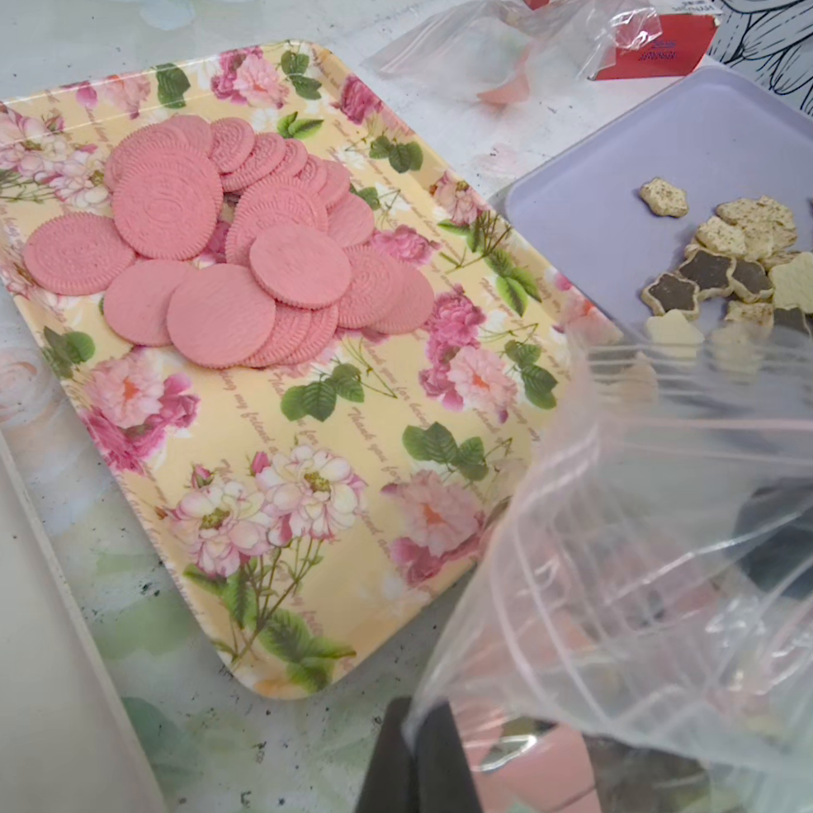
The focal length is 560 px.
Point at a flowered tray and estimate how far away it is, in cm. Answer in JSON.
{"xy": [315, 485], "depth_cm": 21.1}
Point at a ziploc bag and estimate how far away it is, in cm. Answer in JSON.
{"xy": [497, 52], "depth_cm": 41.1}
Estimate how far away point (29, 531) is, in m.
0.186
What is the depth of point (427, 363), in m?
0.252
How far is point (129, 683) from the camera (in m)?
0.170
